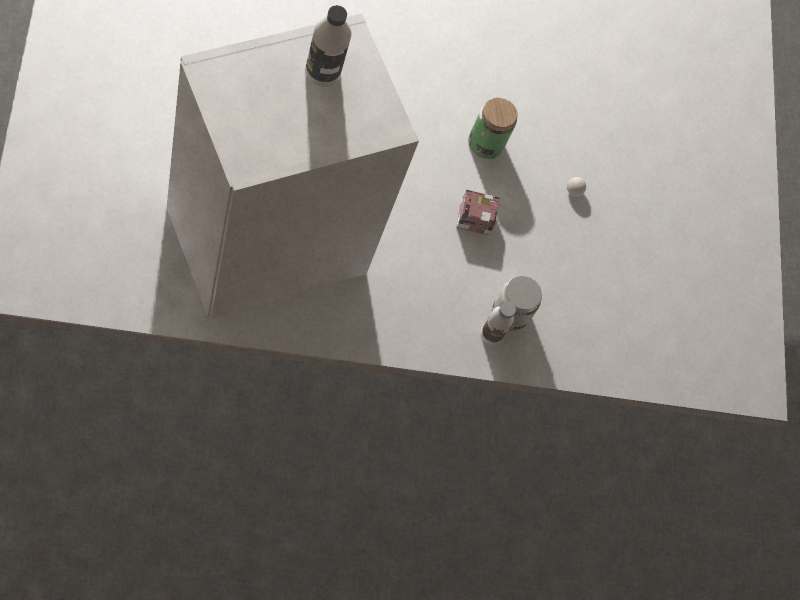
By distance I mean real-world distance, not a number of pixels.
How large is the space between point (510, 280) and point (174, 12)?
35.30 inches

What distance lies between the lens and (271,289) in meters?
2.777

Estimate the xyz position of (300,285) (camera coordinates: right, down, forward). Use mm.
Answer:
(-188, -27, 2816)

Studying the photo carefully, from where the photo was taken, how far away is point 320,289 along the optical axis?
2.865 m

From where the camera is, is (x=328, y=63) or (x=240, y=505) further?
(x=240, y=505)

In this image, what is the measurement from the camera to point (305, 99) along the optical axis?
7.946 feet

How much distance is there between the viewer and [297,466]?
11.899 feet

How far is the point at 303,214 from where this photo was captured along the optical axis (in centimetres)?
251.9

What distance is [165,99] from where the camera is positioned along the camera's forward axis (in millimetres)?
2969

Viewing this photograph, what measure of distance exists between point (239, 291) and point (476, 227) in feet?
1.704

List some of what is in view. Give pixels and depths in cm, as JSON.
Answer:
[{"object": "bottle", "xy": [328, 48], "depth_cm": 233.6}, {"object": "jar", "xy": [522, 299], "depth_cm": 282.1}]

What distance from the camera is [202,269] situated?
2.719m

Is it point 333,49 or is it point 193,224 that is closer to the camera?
point 333,49

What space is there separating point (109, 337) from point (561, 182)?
4.117ft

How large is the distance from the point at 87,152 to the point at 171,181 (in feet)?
0.779

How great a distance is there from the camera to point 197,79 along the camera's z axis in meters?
2.400

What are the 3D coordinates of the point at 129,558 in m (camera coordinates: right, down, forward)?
(-0.628, 0.600, 3.462)

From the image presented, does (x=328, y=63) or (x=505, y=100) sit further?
(x=505, y=100)
